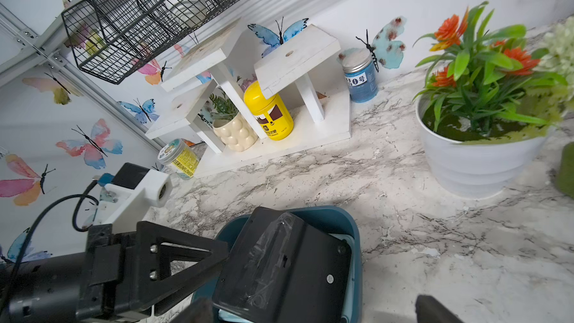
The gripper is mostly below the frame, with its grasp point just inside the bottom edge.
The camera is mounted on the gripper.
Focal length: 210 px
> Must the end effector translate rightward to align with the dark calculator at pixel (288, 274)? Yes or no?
no
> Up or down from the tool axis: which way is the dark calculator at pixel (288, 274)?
down
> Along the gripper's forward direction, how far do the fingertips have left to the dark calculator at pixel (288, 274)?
109 mm
